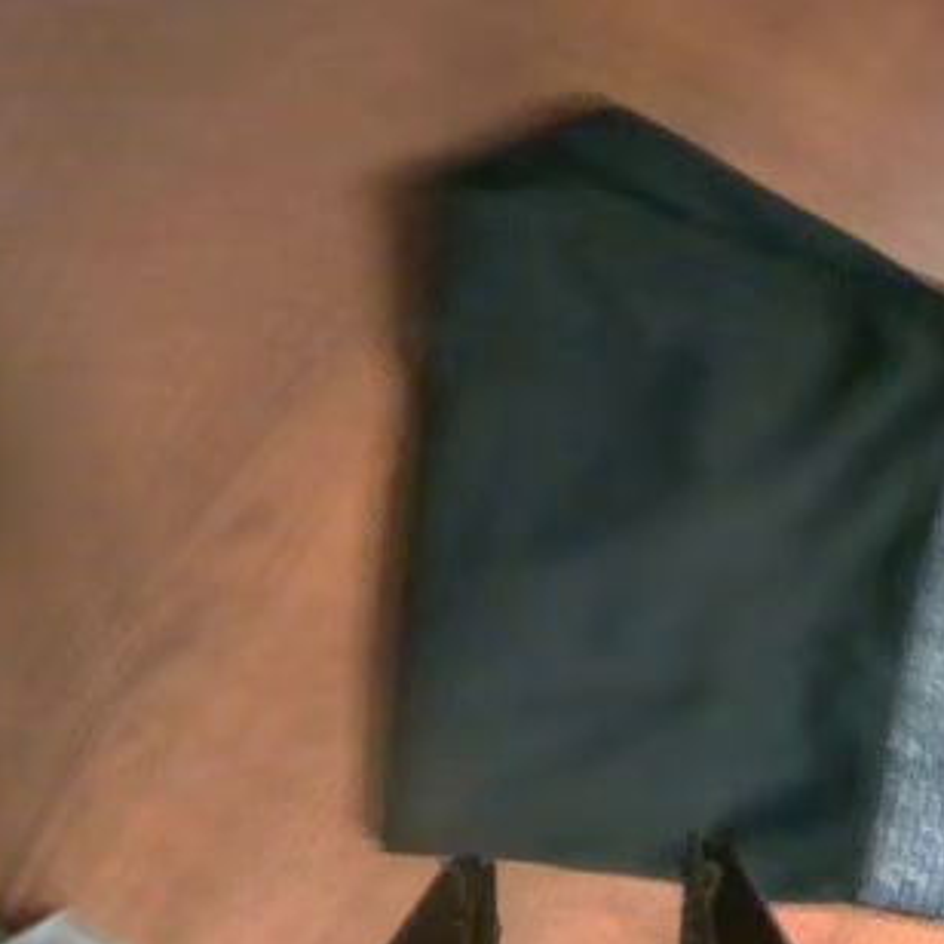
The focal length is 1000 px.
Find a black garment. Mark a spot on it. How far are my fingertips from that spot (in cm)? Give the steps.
Where the fingertips would meet: pixel (546, 907), depth ≈ 9.5 cm
Black garment: pixel (764, 455), depth ≈ 31.1 cm
Forward = object depth − fingertip depth = 31.1 − 9.5 = 21.6 cm
Right of the fingertips ≈ 6.8 cm
Down from the fingertips ≈ -6.2 cm
Distance = √(forward² + right² + down²) = √(21.6² + 6.8² + (-6.2)²) = 23.5 cm
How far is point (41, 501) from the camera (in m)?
0.351
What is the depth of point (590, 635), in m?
0.329
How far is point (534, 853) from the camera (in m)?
0.342
